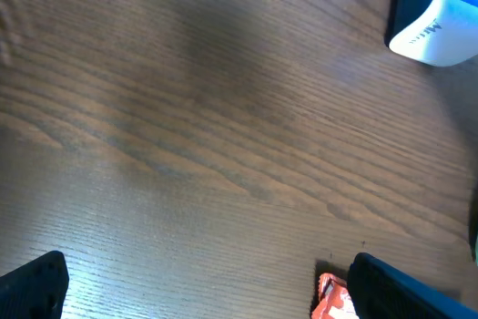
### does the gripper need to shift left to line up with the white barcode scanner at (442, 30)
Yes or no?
no

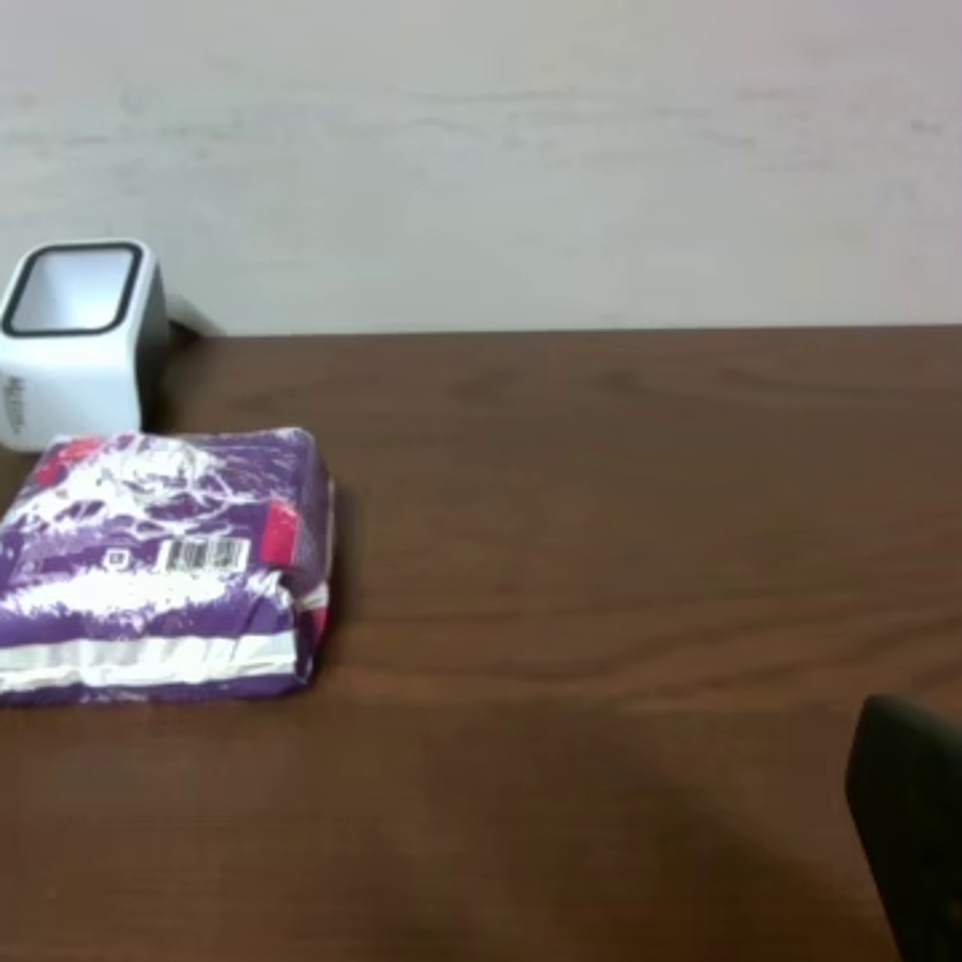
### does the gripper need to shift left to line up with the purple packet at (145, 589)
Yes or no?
yes

